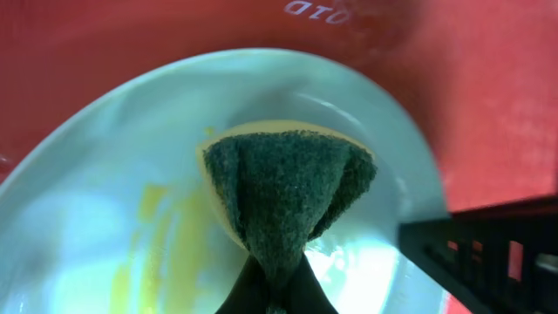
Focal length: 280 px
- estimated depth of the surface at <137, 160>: 10 cm
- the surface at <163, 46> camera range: 10 cm
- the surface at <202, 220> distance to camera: 11 cm
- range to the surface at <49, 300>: 9 cm
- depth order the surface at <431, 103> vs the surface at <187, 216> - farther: the surface at <431, 103>
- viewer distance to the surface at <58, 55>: 9 cm
